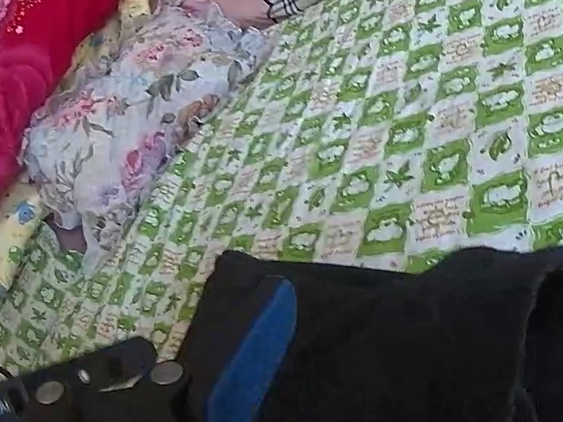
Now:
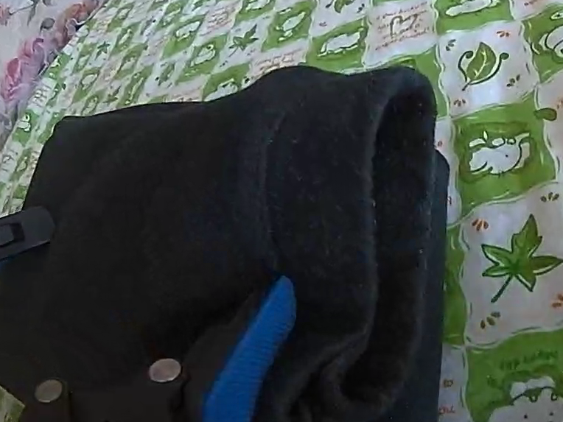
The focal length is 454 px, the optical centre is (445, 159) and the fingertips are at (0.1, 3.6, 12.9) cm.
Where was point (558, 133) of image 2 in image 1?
out of view
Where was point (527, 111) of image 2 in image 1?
out of view
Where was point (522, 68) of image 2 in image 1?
out of view
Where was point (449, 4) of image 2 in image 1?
out of view
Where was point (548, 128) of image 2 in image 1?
out of view
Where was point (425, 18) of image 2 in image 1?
out of view
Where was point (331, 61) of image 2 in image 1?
[495, 214]
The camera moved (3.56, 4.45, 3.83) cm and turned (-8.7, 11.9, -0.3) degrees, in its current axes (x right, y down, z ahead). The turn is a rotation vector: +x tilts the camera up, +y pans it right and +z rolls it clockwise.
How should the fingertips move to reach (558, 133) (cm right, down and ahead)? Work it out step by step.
Same point in image 1: out of view, so can't triangulate
Depth by eye ~ 16.6 cm
Right of the camera = (x - centre x) * depth / focal length = (558 - 445) * 16.6 / 454 = 4.1 cm
Down from the camera = (y - centre y) * depth / focal length = (133 - 159) * 16.6 / 454 = -1.0 cm
Offset = (right, down, depth) - fingertips = (4.1, -1.0, 16.6) - (0.1, 3.6, 12.9) = (4.0, -4.6, 3.7) cm
Is that point where the fingertips would close? no
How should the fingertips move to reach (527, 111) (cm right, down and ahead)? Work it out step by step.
Same point in image 1: out of view, so can't triangulate
Depth by eye ~ 17.8 cm
Right of the camera = (x - centre x) * depth / focal length = (527 - 445) * 17.8 / 454 = 3.2 cm
Down from the camera = (y - centre y) * depth / focal length = (111 - 159) * 17.8 / 454 = -1.9 cm
Offset = (right, down, depth) - fingertips = (3.2, -1.9, 17.8) - (0.1, 3.6, 12.9) = (3.1, -5.5, 4.9) cm
Is that point where the fingertips would close? no
